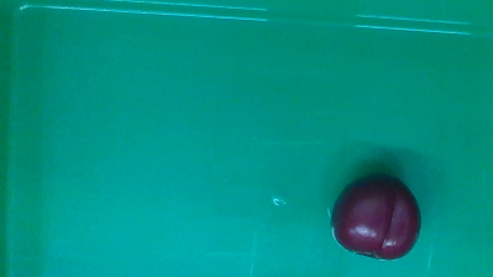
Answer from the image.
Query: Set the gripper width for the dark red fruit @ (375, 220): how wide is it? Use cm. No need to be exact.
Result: My estimate is 5 centimetres.
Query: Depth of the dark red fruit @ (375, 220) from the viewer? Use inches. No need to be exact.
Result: Its depth is about 18 inches.
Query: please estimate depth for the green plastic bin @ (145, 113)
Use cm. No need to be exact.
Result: Depth: 48 centimetres.
